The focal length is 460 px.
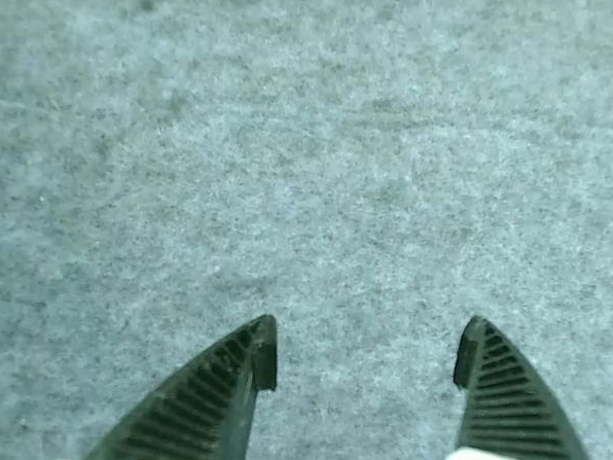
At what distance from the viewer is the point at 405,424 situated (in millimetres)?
146

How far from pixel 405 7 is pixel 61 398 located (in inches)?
7.10

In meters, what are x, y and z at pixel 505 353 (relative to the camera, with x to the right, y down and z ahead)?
(0.045, 0.028, 0.104)

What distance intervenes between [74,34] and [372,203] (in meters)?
0.119

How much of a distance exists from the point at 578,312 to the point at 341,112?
0.109 metres

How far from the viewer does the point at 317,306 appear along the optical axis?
5.96 inches

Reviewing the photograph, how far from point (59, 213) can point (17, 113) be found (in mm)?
37

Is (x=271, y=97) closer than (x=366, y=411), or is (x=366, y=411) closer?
(x=366, y=411)

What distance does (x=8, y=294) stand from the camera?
14.2 centimetres

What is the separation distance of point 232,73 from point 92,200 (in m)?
0.065

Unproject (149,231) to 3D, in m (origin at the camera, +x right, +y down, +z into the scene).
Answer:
(-0.051, 0.000, 0.151)

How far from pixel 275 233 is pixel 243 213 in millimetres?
13

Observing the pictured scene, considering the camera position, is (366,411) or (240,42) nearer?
(366,411)

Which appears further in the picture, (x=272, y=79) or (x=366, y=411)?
(x=272, y=79)

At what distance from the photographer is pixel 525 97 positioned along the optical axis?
178mm

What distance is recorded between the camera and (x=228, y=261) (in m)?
0.151

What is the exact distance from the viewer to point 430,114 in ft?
0.563

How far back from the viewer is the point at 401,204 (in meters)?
0.163

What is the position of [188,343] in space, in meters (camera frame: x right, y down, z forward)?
(-0.037, 0.035, 0.144)

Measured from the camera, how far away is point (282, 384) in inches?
5.70

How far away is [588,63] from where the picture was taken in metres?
0.185
